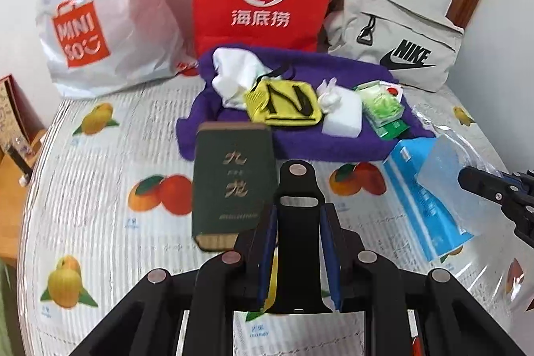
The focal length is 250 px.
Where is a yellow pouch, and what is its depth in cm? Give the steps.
Location: (284, 105)
Opposite edges: (244, 99), (318, 104)
Apparent size = √((318 - 244)² + (104 - 99)²) = 74 px
True size ≈ 10.2 cm
Depth = focal length × true size / apparent size = 250 × 10.2 / 74 = 34.5 cm
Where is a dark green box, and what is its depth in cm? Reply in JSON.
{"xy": [232, 178], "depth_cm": 20.8}
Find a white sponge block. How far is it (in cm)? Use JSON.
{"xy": [341, 115], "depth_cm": 33.5}
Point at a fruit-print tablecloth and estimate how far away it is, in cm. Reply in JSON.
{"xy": [102, 190], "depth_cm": 22.4}
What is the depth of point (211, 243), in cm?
19.4
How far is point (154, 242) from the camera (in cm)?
20.9
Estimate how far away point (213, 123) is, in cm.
24.3
